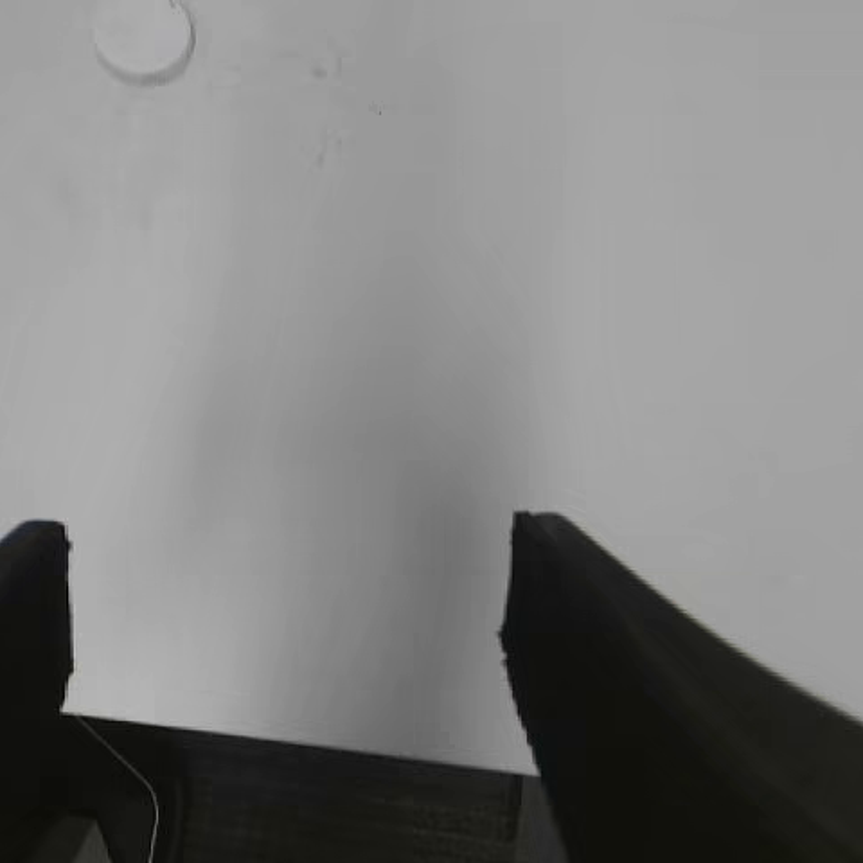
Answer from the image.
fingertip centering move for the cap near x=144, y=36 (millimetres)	left by 54; up by 58
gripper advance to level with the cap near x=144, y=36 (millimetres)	286
